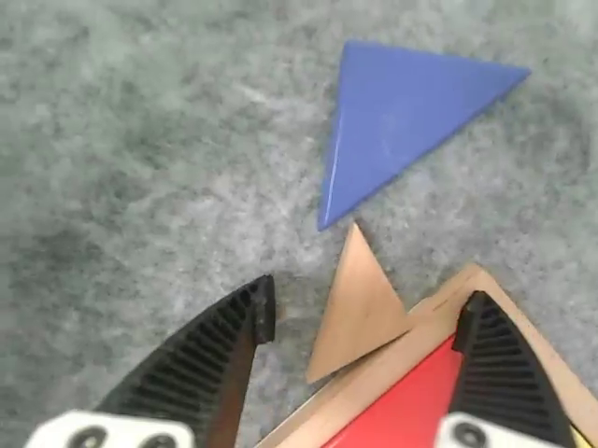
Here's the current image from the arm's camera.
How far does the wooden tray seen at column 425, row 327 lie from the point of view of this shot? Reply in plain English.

Relative to the camera, the wooden tray seen at column 425, row 327 sits at a depth of 4.6 inches.

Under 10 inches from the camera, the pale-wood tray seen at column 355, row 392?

Yes.

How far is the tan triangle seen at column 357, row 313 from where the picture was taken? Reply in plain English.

The tan triangle seen at column 357, row 313 sits 4.5 inches from the camera.

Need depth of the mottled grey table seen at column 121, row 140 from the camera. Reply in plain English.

The picture puts the mottled grey table seen at column 121, row 140 at a depth of 4.2 inches.

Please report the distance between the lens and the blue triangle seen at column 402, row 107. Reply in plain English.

From the viewpoint of this photo, the blue triangle seen at column 402, row 107 is 4.0 inches away.

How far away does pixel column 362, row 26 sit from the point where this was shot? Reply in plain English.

Looking through the camera, pixel column 362, row 26 is about 4.1 inches away.

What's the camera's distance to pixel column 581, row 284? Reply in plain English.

The camera depth at pixel column 581, row 284 is 4.8 inches.

